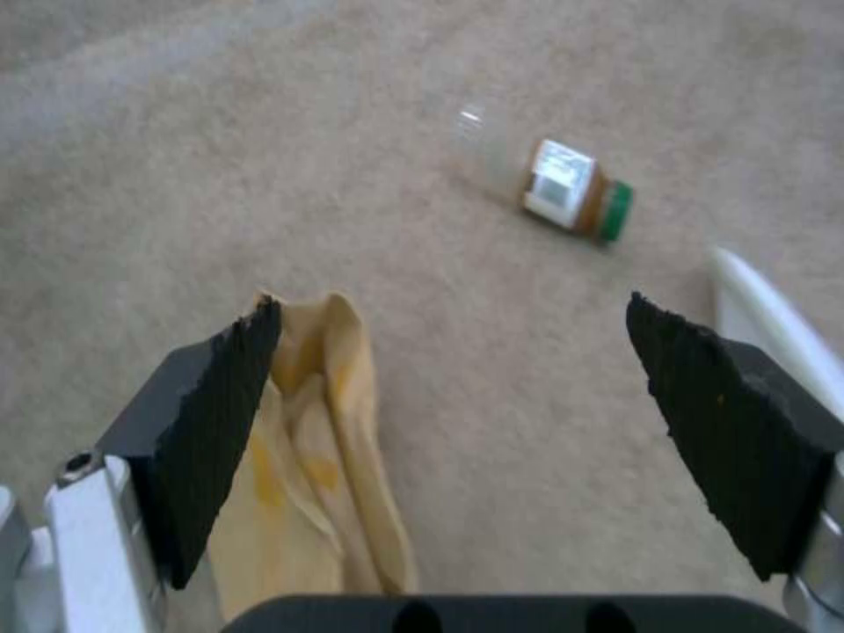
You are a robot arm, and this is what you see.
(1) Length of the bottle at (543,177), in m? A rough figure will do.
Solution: roughly 0.19 m
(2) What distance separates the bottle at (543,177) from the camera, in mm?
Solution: roughly 377 mm
